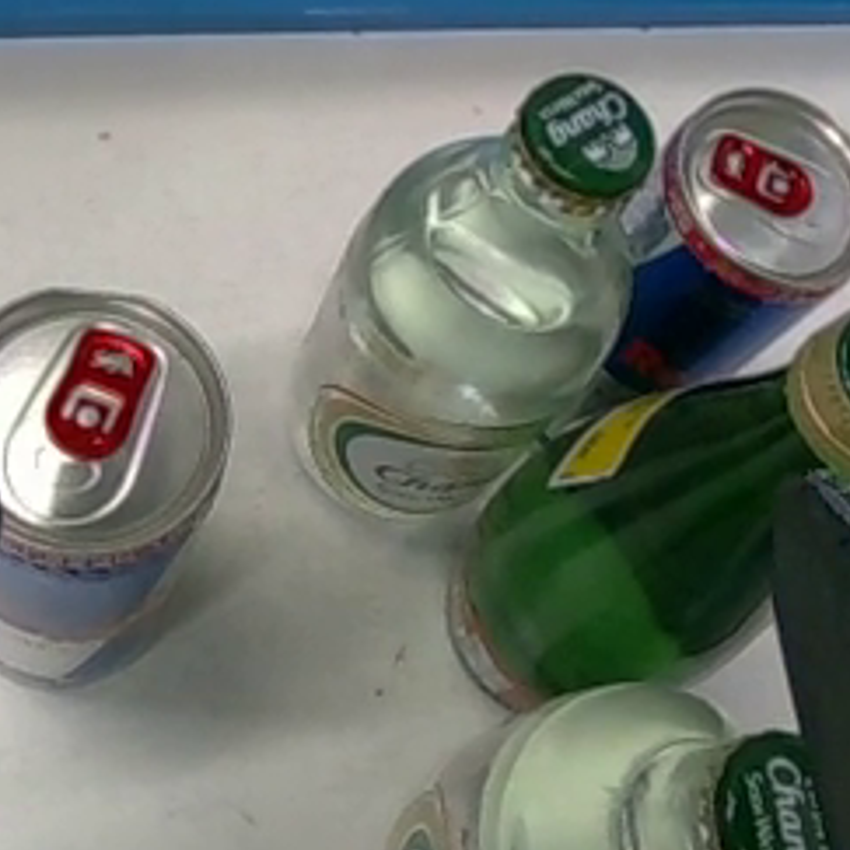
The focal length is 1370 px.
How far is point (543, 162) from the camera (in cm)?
25.3
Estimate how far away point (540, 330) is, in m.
0.290
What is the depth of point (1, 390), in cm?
24.2
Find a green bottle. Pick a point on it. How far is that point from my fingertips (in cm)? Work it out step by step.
Where the fingertips would meet: at (377, 500), depth: about 14.9 cm
Green bottle: at (620, 554), depth: about 29.2 cm
Ahead = object depth - fingertip depth = 29.2 - 14.9 = 14.3 cm
Right of the fingertips: about 4.6 cm
Down from the fingertips: about 2.9 cm
Total distance = sqrt(ahead^2 + right^2 + down^2) = sqrt(14.3^2 + 4.6^2 + 2.9^2) = 15.3 cm
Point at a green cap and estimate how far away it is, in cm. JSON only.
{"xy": [767, 802], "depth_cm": 21.4}
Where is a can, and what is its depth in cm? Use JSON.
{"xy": [92, 397], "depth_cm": 24.6}
